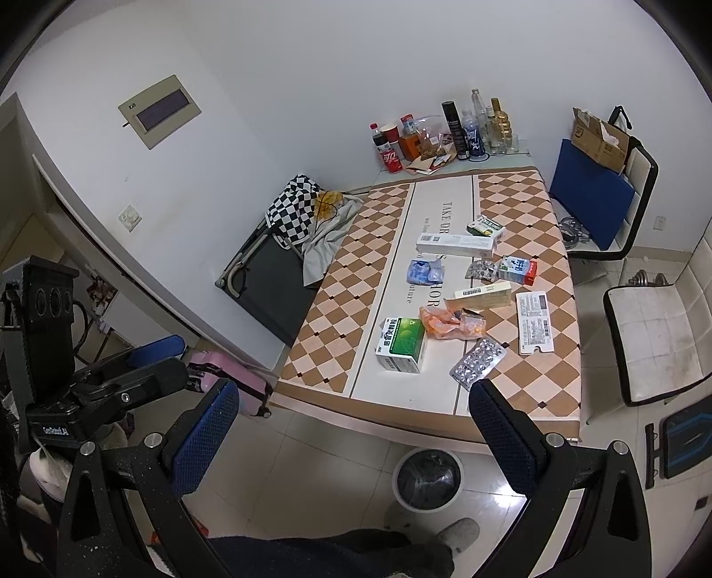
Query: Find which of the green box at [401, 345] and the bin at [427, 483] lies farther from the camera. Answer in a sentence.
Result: As for the green box at [401, 345] and the bin at [427, 483], the farther away is the bin.
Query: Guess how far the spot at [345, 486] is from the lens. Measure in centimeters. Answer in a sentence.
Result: The camera is separated from the spot at [345, 486] by 102.1 cm.
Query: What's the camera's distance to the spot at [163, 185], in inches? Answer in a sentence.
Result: From where the picture was taken, the spot at [163, 185] is about 34.9 in away.
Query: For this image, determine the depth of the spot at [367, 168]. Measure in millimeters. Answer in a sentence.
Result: The camera is separated from the spot at [367, 168] by 1238 mm.
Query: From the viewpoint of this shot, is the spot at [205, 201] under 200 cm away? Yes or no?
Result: yes
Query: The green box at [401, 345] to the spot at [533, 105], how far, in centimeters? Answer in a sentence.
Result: A string stretched from the green box at [401, 345] to the spot at [533, 105] would measure 102.9 cm.
